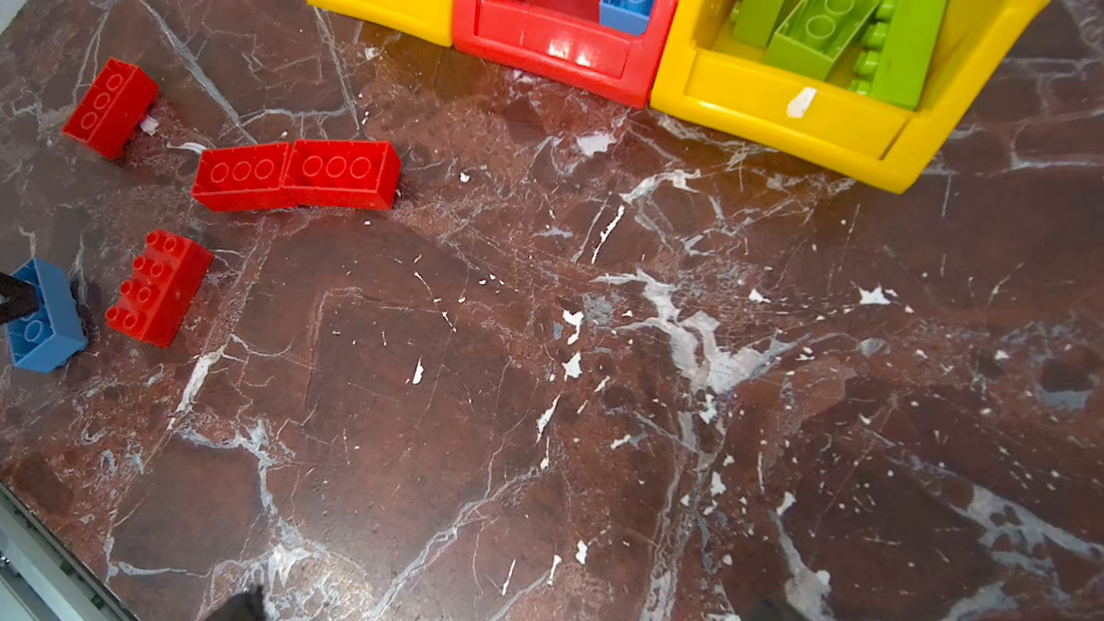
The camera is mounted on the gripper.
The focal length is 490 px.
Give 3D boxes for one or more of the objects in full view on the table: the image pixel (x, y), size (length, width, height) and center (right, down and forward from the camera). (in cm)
1. red toy brick: [364, 175]; [7.0, 3.6, 2.4]; [-12.3, -7.4, 29.1] cm

